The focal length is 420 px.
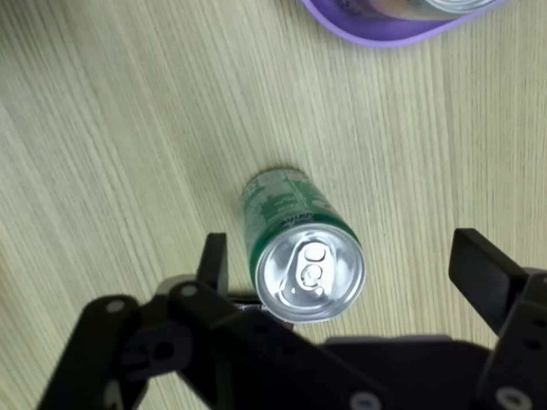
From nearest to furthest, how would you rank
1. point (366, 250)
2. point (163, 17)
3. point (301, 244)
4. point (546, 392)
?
point (546, 392) < point (301, 244) < point (163, 17) < point (366, 250)

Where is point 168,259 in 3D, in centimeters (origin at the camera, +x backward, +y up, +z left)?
(-30.3, -4.0, 7.6)

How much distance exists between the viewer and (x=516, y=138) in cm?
30.6

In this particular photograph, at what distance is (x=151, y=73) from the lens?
25.6 cm

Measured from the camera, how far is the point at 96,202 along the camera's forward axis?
28.0cm

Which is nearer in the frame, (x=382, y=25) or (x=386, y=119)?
(x=382, y=25)

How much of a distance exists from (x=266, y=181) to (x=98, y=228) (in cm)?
12.4

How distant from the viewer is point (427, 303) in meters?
0.350

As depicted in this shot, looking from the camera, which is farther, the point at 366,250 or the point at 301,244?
the point at 366,250

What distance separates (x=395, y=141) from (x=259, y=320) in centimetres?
22.9

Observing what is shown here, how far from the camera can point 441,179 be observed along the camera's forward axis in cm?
31.0

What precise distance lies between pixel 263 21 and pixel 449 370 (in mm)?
225

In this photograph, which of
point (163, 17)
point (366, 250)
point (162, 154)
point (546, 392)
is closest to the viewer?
point (546, 392)

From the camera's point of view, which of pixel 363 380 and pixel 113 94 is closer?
pixel 363 380

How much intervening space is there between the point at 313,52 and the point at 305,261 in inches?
5.56

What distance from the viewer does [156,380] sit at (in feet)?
1.122

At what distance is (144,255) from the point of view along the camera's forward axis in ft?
0.981

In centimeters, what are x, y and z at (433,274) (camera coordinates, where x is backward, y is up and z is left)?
(-34.1, -5.6, -12.9)

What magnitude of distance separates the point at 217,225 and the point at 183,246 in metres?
0.030

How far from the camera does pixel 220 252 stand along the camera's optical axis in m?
0.139

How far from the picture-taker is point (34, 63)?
24.5 centimetres

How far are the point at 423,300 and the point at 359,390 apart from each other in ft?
0.982

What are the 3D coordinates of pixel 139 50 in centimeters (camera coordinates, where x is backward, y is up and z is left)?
(-25.0, 9.4, 8.1)
